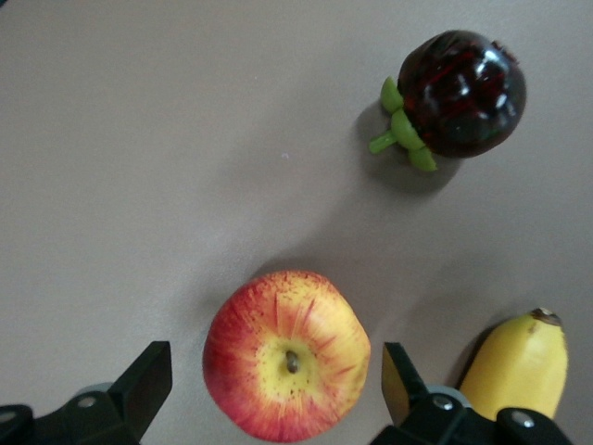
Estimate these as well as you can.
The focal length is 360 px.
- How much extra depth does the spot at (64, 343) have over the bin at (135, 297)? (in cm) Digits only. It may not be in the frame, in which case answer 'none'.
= none
